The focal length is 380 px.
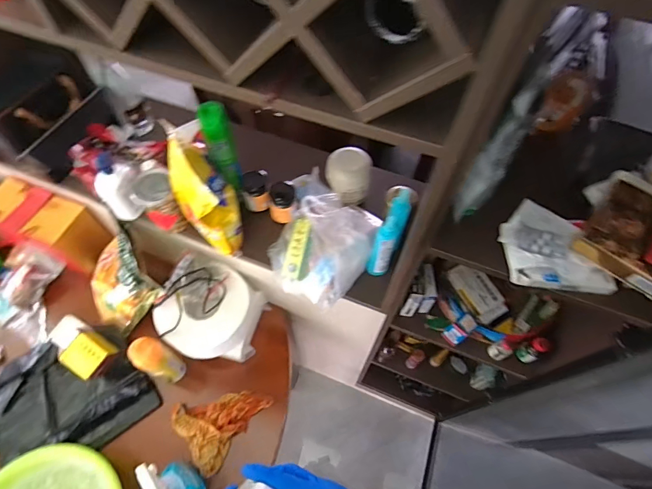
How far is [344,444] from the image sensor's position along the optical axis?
5.295 ft

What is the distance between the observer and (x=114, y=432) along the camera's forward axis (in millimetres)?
927

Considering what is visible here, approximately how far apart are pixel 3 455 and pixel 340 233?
0.97 meters

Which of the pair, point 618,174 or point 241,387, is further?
point 241,387

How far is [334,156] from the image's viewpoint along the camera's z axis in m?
0.89

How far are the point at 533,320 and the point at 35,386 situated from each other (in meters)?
1.28

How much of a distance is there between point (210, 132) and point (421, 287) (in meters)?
0.57

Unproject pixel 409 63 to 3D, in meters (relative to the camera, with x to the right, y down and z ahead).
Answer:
(0.095, -0.206, 0.434)

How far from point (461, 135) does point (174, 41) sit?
393mm

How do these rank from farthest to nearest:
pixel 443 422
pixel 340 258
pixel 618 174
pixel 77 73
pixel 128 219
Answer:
pixel 443 422
pixel 77 73
pixel 128 219
pixel 340 258
pixel 618 174

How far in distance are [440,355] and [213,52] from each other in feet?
3.51

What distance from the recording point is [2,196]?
3.346ft

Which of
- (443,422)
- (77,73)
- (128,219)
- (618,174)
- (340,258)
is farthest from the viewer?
(443,422)

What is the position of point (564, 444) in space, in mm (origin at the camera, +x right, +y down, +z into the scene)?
(993, 837, 1588)

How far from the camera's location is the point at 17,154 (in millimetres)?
950

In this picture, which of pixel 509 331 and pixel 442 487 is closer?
pixel 509 331

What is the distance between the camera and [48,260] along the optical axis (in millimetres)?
1063

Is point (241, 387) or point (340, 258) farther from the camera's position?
point (241, 387)

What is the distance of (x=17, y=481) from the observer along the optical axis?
824 mm

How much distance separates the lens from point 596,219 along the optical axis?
1.863 ft

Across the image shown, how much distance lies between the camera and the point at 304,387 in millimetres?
1680

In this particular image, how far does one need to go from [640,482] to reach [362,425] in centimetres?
109.8

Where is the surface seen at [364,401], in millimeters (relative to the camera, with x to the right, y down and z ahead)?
(161, 659, 1595)
